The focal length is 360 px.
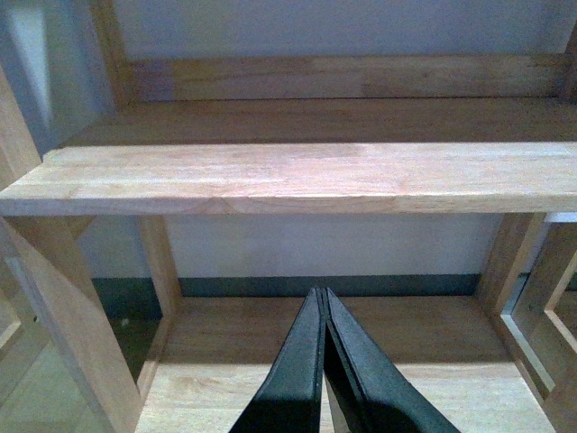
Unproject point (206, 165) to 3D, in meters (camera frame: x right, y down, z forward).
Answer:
(-0.074, -0.050, 0.323)

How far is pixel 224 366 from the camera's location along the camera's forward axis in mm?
610

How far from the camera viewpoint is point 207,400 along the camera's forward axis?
0.561m

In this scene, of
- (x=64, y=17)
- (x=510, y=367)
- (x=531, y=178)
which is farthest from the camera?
(x=510, y=367)

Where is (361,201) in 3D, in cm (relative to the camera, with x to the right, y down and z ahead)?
(5.6, -1.4, 27.5)

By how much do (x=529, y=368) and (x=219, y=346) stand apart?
527mm

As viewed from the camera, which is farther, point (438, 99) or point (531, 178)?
point (438, 99)

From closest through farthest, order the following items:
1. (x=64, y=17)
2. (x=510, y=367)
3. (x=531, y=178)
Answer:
(x=531, y=178)
(x=64, y=17)
(x=510, y=367)

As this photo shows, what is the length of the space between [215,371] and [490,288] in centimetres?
53.3

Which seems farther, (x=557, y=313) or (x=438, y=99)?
(x=557, y=313)

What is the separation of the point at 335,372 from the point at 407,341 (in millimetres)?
633

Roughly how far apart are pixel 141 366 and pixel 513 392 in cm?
62.5

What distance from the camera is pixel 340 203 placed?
0.276 m

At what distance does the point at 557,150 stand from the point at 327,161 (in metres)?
0.224

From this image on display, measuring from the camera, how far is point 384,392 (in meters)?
0.063

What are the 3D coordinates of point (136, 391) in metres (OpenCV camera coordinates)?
(-0.231, 0.258, 0.539)

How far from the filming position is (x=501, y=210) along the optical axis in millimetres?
279

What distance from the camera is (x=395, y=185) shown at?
11.19 inches

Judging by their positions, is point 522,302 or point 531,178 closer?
point 531,178

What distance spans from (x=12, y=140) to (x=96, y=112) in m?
0.210

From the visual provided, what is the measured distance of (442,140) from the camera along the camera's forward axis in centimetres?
36.8

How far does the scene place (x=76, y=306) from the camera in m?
0.379

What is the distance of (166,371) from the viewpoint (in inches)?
23.93
